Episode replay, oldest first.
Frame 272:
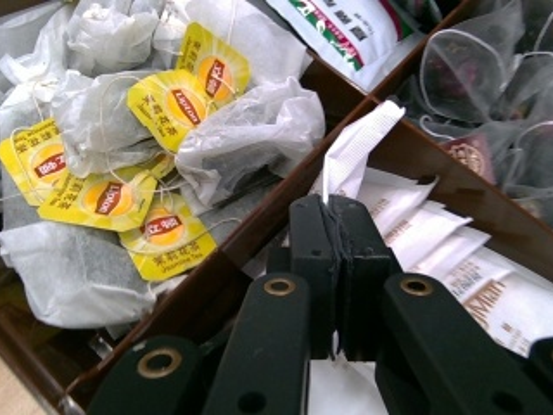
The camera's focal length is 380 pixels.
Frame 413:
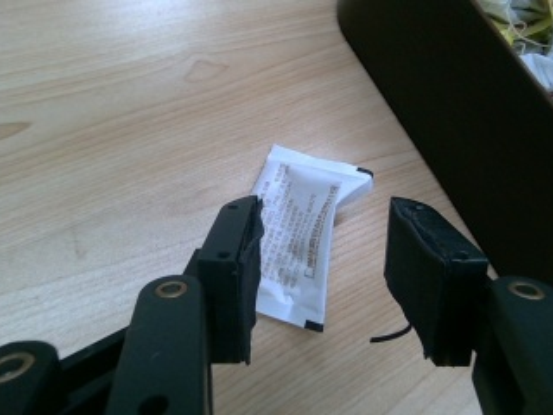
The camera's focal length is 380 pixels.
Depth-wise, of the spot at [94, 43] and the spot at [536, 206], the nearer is the spot at [536, 206].
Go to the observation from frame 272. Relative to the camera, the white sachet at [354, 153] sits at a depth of 10.8 cm.
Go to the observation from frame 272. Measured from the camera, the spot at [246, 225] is 11.7 cm away.
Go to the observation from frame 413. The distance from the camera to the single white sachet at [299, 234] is 14.4 cm.
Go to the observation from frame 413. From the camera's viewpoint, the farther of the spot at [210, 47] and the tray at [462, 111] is the spot at [210, 47].
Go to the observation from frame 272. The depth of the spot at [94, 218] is 12.2 cm.
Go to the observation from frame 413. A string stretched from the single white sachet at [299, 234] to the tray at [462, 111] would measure 8.4 cm.
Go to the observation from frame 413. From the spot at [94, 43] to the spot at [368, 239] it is 14.8 cm.
